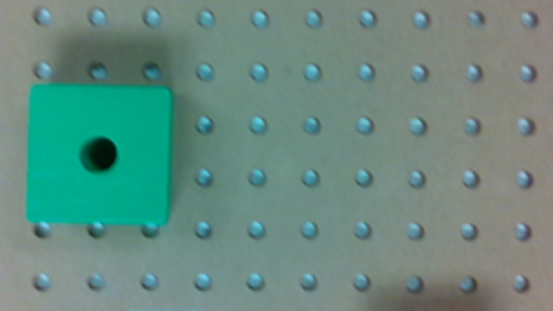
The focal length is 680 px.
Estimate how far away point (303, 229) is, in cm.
32.4
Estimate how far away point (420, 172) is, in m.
0.32
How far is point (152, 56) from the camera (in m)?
0.32
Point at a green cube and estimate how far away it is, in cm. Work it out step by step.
Location: (98, 167)
Edge pixels: (30, 152), (170, 156)
Size in the image = √((170 - 30)² + (156 - 152)²) = 140 px
True size ≈ 6.0 cm
Distance = focal length · true size / size in the image = 680 · 6.0 / 140 = 29.1 cm
